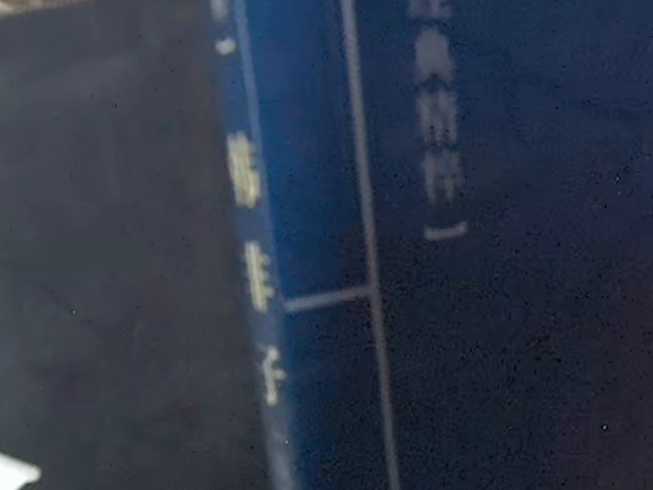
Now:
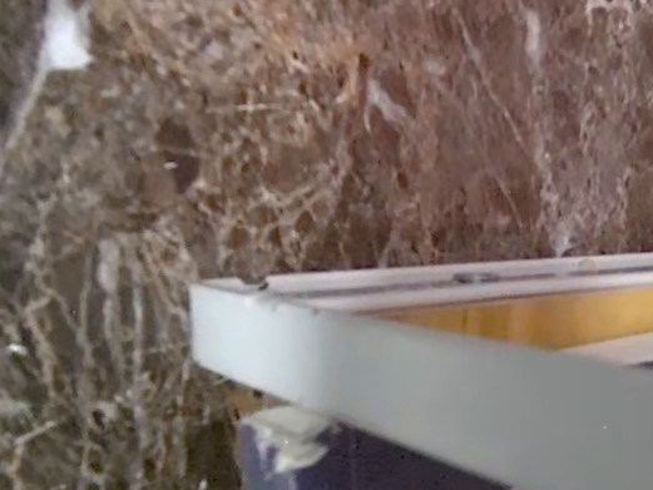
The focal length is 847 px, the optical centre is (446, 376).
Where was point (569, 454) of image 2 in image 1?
out of view
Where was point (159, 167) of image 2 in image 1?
out of view
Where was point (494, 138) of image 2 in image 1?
out of view
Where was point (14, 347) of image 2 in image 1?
out of view
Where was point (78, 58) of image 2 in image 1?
out of view
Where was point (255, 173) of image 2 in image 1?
out of view
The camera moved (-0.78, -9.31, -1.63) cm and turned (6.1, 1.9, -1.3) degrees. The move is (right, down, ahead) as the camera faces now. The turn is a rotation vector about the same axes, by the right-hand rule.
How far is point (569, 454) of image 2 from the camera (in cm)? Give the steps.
Same point in image 1: out of view, so can't triangulate
Estimated depth ≈ 6.8 cm
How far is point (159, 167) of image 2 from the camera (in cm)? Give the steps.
Same point in image 1: out of view, so can't triangulate
Estimated depth ≈ 13.2 cm
